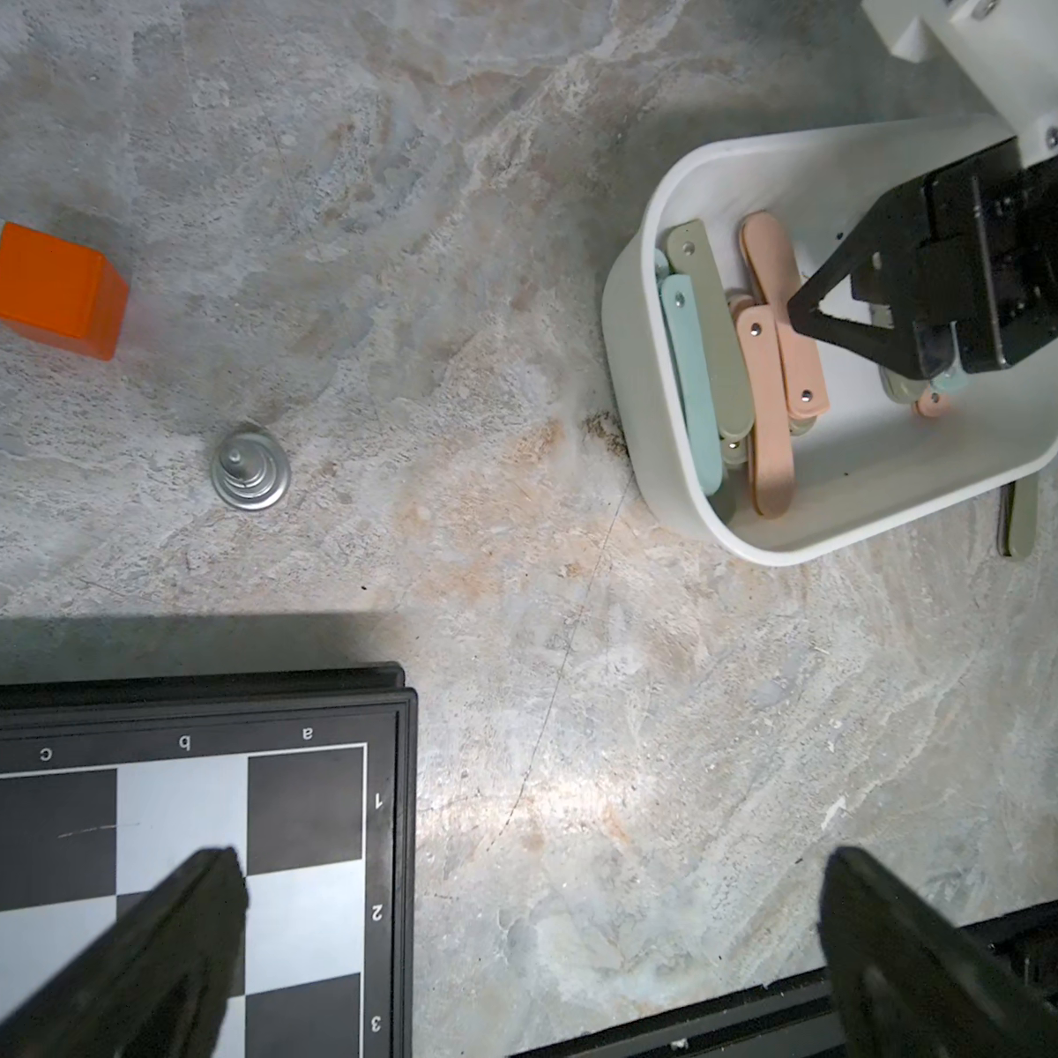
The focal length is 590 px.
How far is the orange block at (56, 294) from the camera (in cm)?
18.5
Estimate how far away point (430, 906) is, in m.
0.27
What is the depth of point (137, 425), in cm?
22.8
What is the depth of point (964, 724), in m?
0.37
